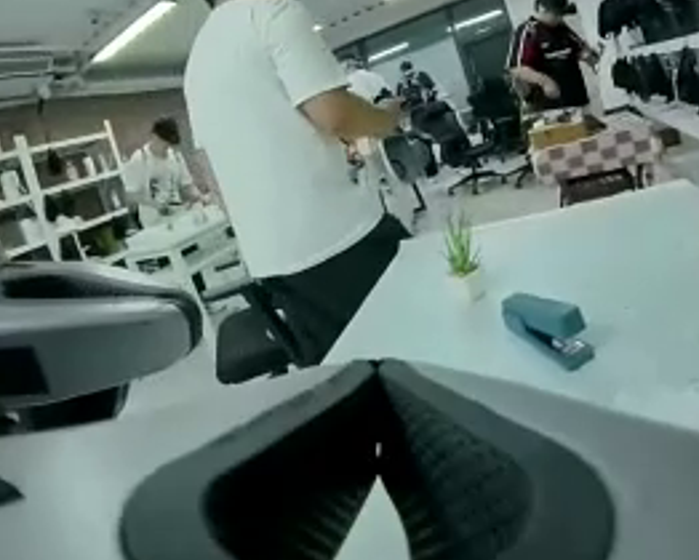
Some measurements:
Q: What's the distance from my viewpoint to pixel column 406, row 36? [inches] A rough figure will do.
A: That's 177in.
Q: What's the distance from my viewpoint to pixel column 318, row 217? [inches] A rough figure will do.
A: That's 35in.
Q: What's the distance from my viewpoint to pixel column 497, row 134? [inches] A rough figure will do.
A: That's 159in.
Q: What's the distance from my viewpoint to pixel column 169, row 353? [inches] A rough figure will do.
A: That's 6in.
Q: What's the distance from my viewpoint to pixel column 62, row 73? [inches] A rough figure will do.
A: That's 136in.
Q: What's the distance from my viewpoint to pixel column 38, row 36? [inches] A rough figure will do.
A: That's 115in.
